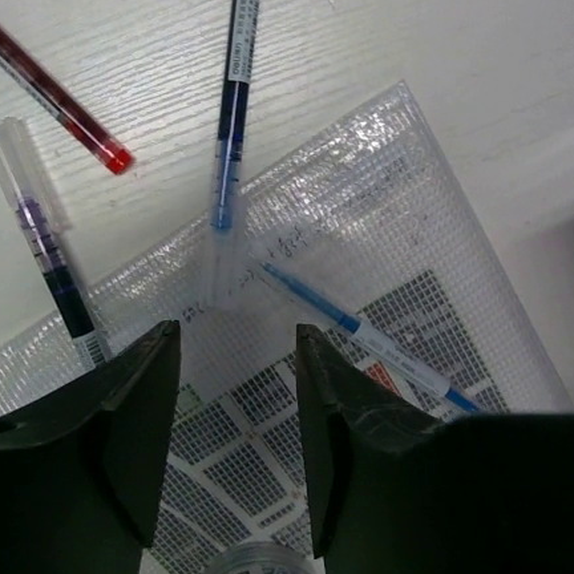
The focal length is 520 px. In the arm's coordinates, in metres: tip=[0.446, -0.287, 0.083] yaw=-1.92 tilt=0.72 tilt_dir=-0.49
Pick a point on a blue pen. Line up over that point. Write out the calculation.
Blue pen: at (233, 100)
Where the gripper would land: (224, 293)
Offset right in the picture ≈ 0.003 m
Offset up in the picture ≈ 0.073 m
Picture right, in the arm's axes = (cos(yaw), sin(yaw)) = (cos(-1.92), sin(-1.92)) = (-0.342, -0.940)
Picture up, in the arm's axes = (-sin(yaw), cos(yaw)) = (0.940, -0.342)
Move = offset right × picture right + offset up × picture up = 0.003 × (-0.342, -0.940) + 0.073 × (0.940, -0.342) = (0.068, -0.028) m
Target = tip + move = (0.446, -0.287) + (0.068, -0.028) = (0.514, -0.315) m
Distance to move = √(0.068² + (-0.028)²) = 0.074 m
Lined up to begin with (within 0.02 m)? 0.074 ≥ 0.02, so no
